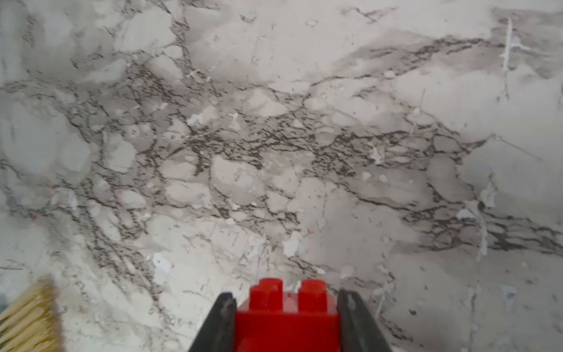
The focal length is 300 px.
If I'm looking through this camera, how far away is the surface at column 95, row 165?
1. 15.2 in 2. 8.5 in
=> 2
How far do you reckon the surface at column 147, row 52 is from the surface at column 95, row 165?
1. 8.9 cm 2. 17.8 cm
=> 1
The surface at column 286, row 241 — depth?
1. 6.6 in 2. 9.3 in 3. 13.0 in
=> 1
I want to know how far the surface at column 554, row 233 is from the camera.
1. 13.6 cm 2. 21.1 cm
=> 1
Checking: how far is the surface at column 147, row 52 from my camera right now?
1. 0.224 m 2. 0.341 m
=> 1
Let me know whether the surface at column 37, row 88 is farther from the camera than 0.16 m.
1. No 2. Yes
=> 2
